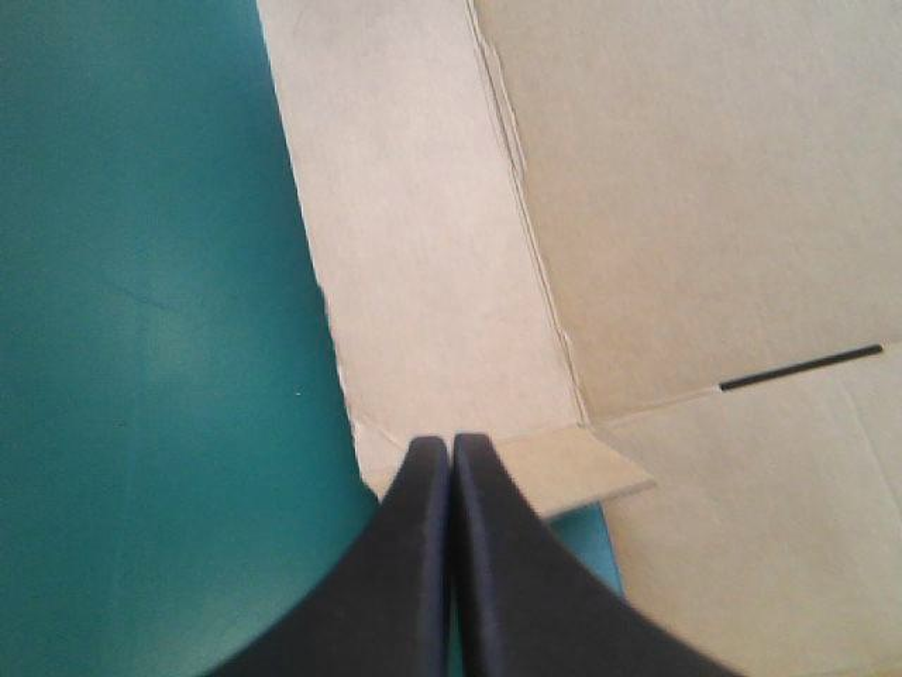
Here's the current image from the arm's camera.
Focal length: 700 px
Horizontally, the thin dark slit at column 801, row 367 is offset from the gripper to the right.
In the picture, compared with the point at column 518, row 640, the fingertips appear higher.
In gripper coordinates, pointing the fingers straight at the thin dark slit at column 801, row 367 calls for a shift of 0.153 meters right and 0.061 meters down.
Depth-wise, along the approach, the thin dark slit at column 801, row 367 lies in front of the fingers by 0.171 meters.
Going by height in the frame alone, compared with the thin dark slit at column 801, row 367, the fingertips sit lower.
